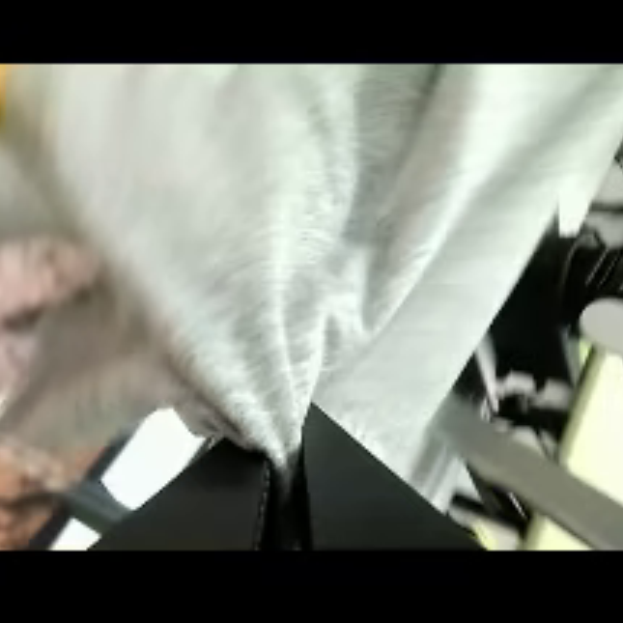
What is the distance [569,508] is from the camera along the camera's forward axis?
0.443 meters

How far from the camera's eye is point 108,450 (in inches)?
15.19

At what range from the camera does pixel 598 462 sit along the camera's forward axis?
2.989ft

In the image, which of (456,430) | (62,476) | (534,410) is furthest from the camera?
(534,410)

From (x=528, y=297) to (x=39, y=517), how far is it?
1.455ft

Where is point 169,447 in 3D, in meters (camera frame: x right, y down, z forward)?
(-0.086, 0.083, 0.418)

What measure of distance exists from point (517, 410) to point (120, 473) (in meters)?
0.494

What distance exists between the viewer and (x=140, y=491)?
0.404 m

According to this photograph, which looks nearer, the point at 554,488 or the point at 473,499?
the point at 554,488

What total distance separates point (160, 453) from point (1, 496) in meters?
0.098

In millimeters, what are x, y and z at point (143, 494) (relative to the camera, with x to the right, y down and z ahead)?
(-99, 108, 406)

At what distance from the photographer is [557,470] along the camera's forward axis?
0.470m

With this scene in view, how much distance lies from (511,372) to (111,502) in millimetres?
448

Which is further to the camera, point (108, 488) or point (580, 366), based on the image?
point (580, 366)

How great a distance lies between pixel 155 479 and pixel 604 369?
26.87 inches

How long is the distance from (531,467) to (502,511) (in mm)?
306

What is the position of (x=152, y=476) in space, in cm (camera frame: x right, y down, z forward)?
(-9.5, 9.8, 41.0)

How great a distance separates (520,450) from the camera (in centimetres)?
49.3

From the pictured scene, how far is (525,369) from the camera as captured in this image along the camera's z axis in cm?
68.7

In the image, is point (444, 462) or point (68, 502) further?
point (444, 462)

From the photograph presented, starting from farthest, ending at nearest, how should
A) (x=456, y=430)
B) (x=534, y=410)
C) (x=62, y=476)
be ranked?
(x=534, y=410) → (x=456, y=430) → (x=62, y=476)

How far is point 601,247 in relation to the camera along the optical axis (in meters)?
0.615

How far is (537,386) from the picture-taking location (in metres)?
0.710
